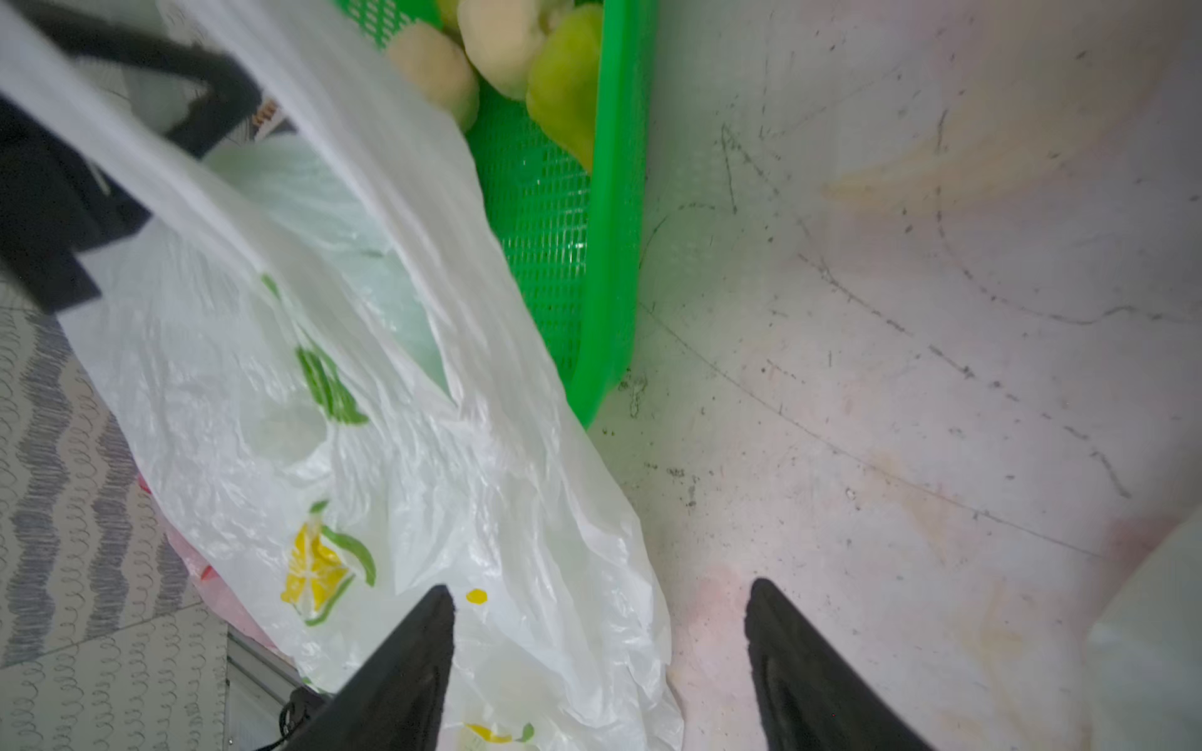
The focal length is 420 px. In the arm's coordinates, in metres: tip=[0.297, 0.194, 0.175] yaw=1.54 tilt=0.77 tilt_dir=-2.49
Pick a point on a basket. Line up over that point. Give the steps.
Basket: at (565, 220)
Spot straight below the gripper: (749, 497)
Gap right in the image ~ -0.114 m
Gap up in the image ~ 0.168 m
Image right, in the arm's axes = (cos(yaw), sin(yaw)) = (cos(1.54), sin(1.54)) = (0.031, 1.000)
Image up, in the arm's axes = (-sin(yaw), cos(yaw)) = (-1.000, 0.031)
Move = gap right * image right + gap up * image up = -0.114 * (0.031, 1.000) + 0.168 * (-1.000, 0.031) = (-0.172, -0.109) m
Goal = tip + move = (0.297, 0.194) + (-0.172, -0.109) = (0.125, 0.085) m
Length of the move = sqrt((-0.172)**2 + (-0.109)**2) = 0.204 m
Already lined up (within 0.02 m)? 0.204 >= 0.02, so no
